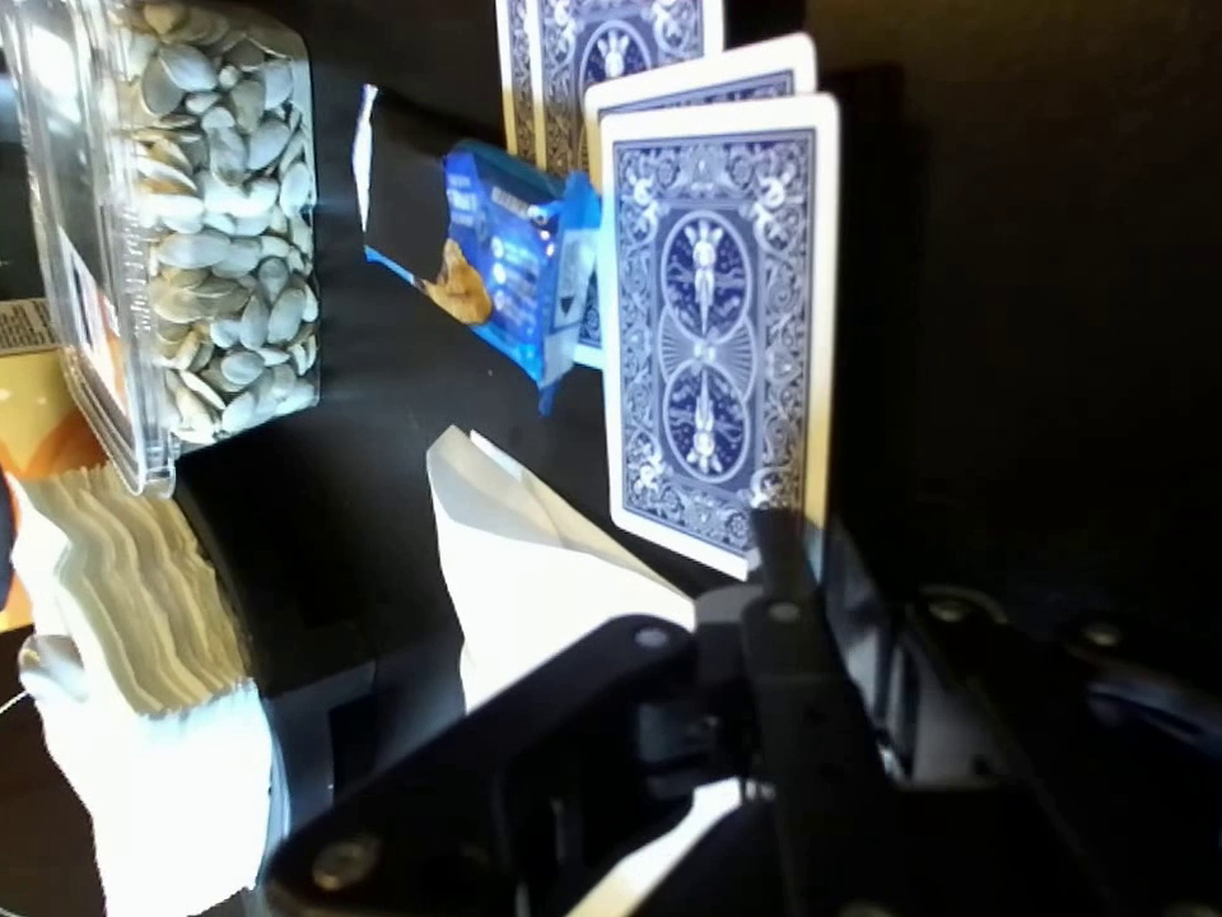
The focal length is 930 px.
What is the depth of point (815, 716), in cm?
9.7
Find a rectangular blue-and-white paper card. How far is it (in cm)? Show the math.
Location: (704, 345)
Opposite edges: (716, 568), (720, 103)
Span in pixels = sqrt((720 - 716)^2 + (568 - 103)^2) = 465 px
True span: about 9.4 cm
Depth = focal length * true span / span in pixels = 930 * 9.4 / 465 = 18.8 cm
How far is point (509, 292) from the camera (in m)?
0.22
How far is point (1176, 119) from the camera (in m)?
0.13
